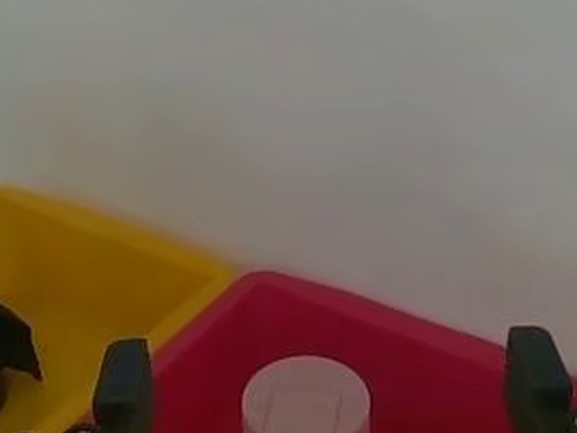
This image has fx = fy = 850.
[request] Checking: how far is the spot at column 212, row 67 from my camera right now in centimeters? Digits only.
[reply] 40.0
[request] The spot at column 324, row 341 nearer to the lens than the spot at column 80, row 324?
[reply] yes
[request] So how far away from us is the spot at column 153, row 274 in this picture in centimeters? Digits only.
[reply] 44.5
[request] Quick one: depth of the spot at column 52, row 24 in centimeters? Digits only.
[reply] 44.4
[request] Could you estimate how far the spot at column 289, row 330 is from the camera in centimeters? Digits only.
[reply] 41.8
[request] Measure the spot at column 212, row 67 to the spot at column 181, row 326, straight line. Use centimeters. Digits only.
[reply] 12.2
